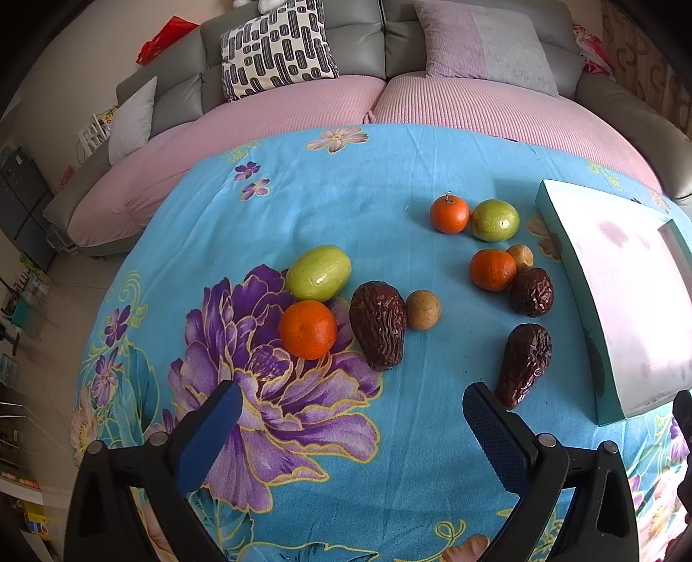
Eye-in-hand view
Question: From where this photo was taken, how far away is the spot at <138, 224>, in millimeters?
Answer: 616

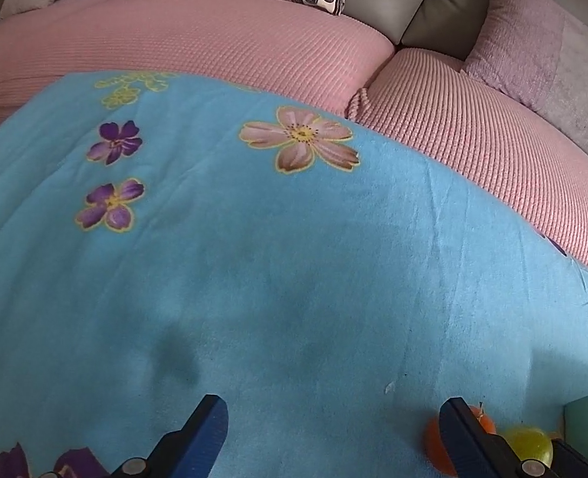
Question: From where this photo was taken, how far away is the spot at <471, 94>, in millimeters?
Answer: 442

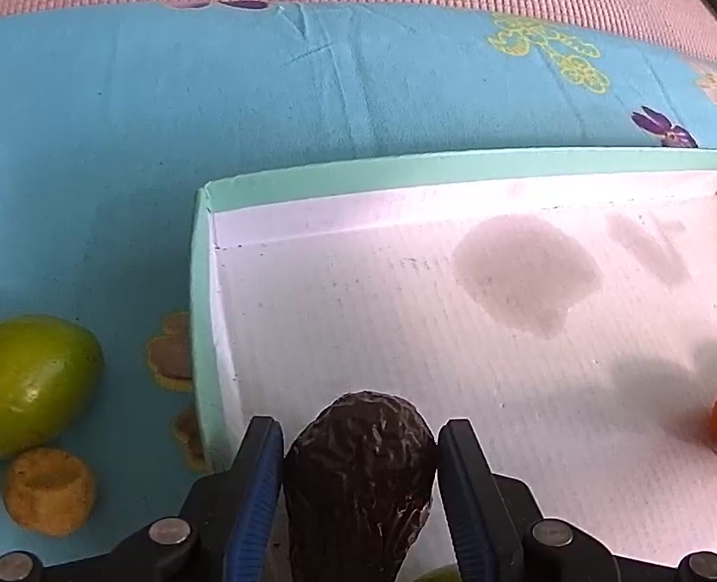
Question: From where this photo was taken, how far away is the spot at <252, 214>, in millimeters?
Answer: 164

